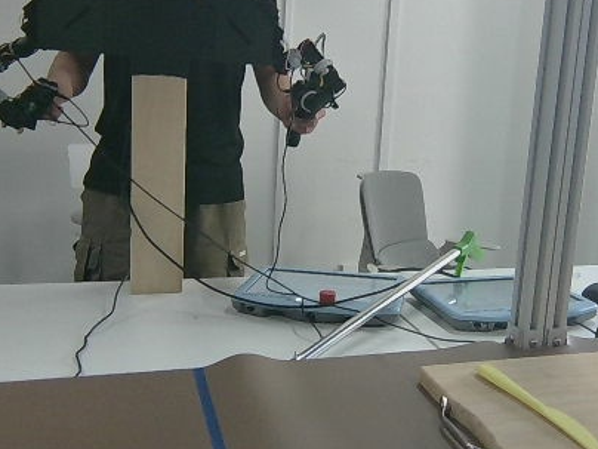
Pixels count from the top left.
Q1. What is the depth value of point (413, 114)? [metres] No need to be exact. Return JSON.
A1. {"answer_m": 2.7}

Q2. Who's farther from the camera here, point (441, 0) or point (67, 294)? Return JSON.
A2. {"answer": "point (441, 0)"}

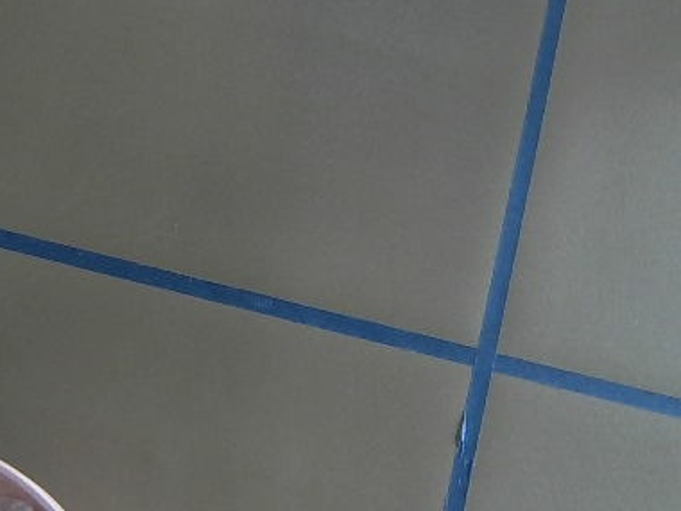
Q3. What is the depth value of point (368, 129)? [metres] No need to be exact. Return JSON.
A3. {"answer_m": 0.5}

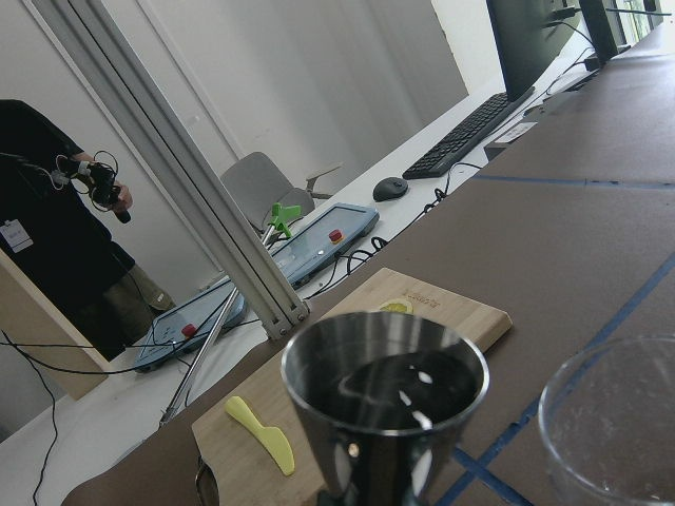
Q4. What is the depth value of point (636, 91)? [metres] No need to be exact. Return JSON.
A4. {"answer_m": 0.8}

